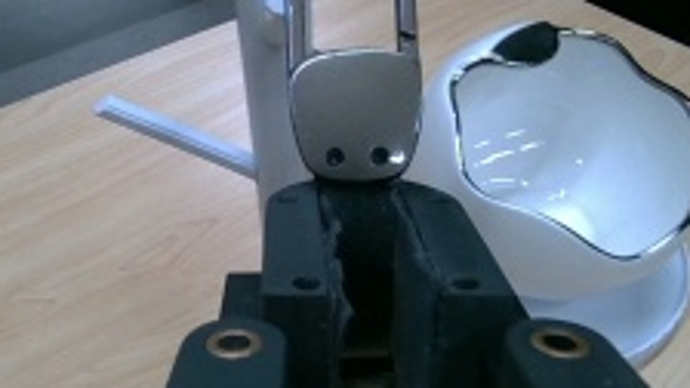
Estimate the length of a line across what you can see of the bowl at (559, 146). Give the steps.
Actual size: about 12.2 cm
Edge pixels: (465, 50), (664, 260)
Size in the image = sqrt((664 - 465)^2 + (260 - 50)^2) = 289 px
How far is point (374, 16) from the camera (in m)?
0.553
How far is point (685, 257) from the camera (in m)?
0.339
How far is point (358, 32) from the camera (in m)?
0.535
